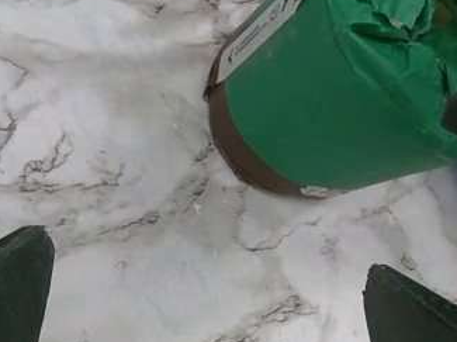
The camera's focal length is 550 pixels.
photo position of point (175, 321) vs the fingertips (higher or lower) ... Lower.
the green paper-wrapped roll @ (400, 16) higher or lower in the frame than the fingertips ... Higher.
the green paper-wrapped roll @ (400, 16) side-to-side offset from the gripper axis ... 7.3 cm to the right.
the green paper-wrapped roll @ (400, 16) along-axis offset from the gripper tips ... 10.9 cm.
